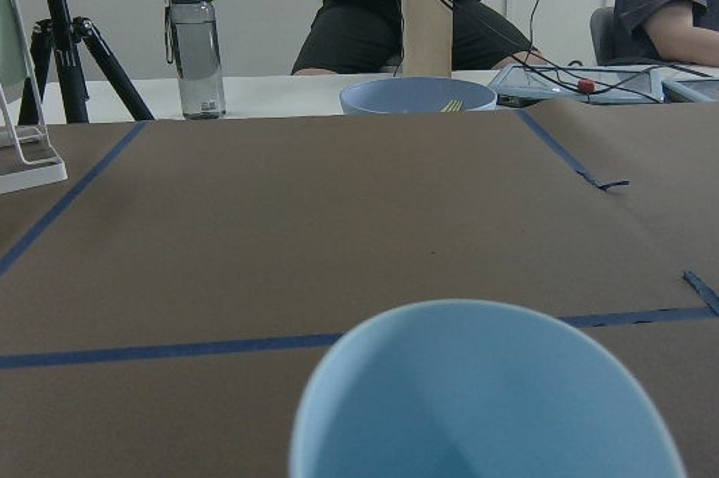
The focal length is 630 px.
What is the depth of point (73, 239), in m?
0.410
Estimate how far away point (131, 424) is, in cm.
25.7
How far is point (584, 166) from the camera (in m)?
0.532
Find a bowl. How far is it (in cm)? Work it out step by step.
Pixel: (388, 93)
Opposite edges: (339, 96), (493, 93)
Apparent size = √((493 - 339)² + (96 - 93)²) = 154 px
Real size ≈ 19.8 cm
Distance from the camera = focal length · real size / apparent size = 630 · 19.8 / 154 = 81.0 cm
